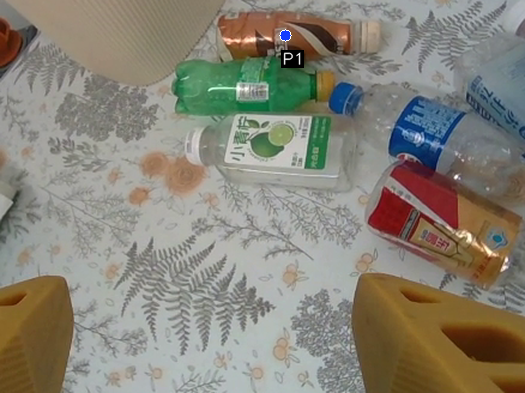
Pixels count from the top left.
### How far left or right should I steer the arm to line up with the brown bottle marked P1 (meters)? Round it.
Taken left-right from the claw, the brown bottle marked P1 is located 0.08 m right.

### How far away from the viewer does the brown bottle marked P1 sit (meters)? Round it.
Relative to the camera, the brown bottle marked P1 sits at a depth of 0.47 m.

